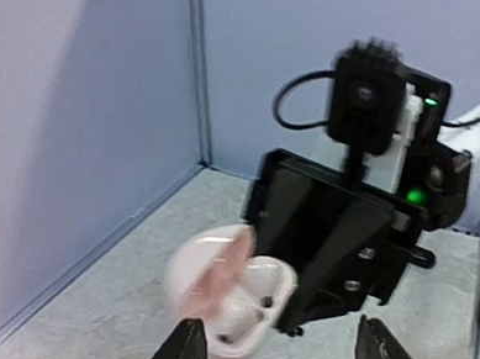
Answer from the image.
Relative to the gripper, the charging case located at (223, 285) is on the left.
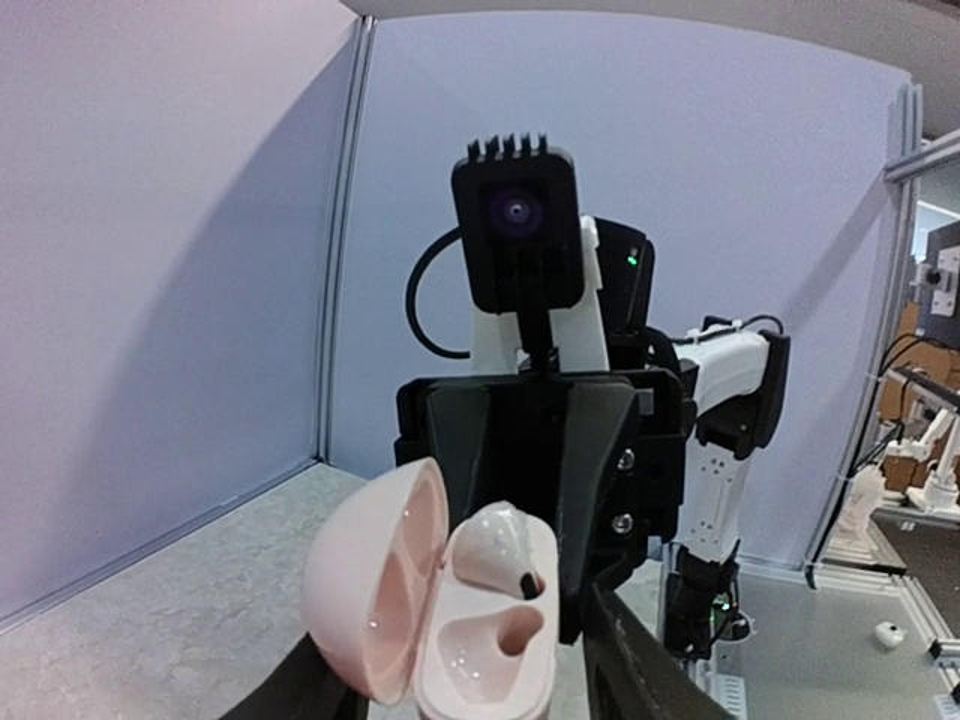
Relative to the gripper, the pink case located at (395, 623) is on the left.
